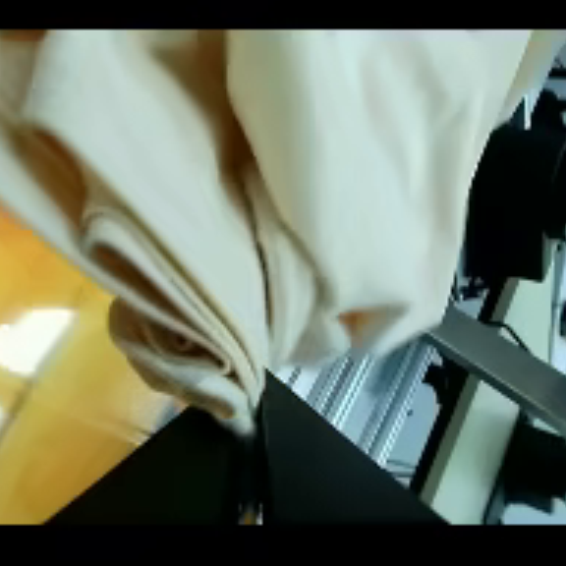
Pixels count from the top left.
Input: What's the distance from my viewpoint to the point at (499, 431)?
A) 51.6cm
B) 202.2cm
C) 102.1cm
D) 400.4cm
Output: C
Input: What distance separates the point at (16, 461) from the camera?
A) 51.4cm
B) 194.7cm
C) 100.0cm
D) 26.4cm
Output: D
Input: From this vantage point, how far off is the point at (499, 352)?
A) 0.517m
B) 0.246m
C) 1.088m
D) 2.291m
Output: A
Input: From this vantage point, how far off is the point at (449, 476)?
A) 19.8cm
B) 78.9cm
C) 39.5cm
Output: B
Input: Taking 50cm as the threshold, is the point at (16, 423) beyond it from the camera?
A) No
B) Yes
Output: A
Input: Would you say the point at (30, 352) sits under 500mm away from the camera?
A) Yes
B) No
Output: A
